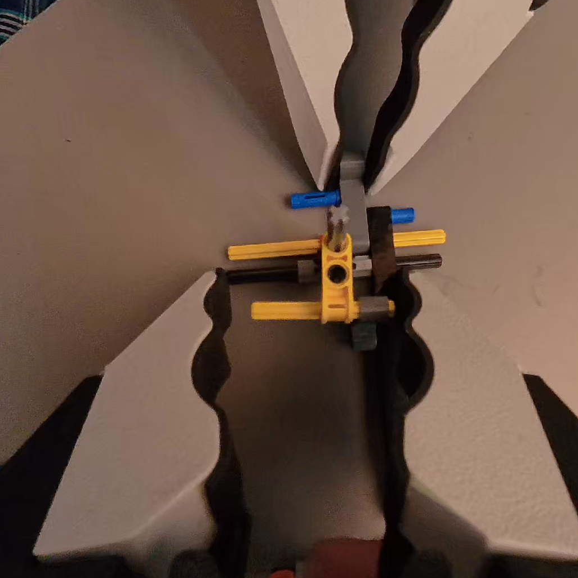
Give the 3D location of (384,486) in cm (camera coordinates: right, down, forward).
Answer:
(3.2, 6.6, 14.5)

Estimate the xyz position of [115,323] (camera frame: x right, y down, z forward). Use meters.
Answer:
(-0.058, 0.013, 0.157)

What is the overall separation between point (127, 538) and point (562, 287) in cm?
14.9

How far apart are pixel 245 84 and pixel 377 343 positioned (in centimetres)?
10.1

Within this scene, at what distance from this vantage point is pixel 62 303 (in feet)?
0.52

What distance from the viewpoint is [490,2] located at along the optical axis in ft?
0.34

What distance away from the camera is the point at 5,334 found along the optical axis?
6.24 inches

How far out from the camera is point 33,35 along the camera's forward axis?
0.17m

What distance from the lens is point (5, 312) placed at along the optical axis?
15.9 cm

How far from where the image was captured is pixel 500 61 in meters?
0.16

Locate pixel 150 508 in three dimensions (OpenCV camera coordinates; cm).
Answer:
(-2.0, 3.2, 6.5)

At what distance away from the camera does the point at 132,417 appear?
0.08m

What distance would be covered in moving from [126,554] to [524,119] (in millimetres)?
171

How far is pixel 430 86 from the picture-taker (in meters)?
0.12

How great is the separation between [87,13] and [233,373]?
13.6 cm

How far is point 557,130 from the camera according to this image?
0.513 ft
